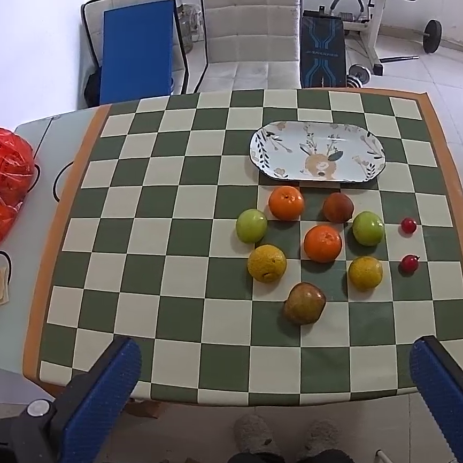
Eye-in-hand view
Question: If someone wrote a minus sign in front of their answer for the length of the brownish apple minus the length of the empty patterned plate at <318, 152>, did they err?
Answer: No.

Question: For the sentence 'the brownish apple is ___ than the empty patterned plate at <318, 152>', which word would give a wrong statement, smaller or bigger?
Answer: Bigger.

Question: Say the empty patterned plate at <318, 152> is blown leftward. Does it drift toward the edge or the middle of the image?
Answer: The middle.

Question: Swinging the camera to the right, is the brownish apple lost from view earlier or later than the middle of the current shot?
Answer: Later.

